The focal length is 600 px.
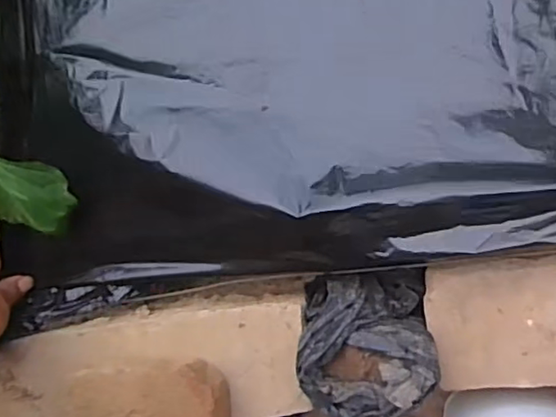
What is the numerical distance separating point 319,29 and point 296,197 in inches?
6.09

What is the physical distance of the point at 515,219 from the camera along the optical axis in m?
0.480

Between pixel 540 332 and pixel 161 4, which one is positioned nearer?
pixel 540 332

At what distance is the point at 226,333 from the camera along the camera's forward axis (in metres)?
0.583

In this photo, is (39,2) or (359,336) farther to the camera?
(39,2)

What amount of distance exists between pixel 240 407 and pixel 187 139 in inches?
10.21

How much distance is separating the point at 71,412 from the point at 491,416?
384 mm

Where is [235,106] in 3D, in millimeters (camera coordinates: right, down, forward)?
(-33, -89, 553)

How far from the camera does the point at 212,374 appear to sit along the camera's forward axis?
1.859 feet

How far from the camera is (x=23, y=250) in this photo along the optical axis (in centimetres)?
64.3

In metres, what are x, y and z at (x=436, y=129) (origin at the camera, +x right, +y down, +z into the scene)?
(0.141, -0.068, 0.515)

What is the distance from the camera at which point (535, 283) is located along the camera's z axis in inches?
20.26

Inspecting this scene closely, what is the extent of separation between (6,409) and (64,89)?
317mm

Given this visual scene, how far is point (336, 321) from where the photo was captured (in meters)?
0.537

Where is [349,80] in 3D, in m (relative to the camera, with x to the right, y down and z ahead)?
(0.067, -0.112, 0.542)

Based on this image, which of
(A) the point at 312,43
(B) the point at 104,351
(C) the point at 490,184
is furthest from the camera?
(B) the point at 104,351

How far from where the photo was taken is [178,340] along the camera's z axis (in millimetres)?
594

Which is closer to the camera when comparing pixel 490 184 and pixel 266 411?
pixel 490 184

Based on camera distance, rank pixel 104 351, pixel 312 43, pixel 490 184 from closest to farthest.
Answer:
pixel 490 184 → pixel 312 43 → pixel 104 351

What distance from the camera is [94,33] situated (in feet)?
1.890

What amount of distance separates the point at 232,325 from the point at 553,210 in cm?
31.2

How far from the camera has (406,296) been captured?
0.585 m

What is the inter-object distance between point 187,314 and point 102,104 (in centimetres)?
20.6
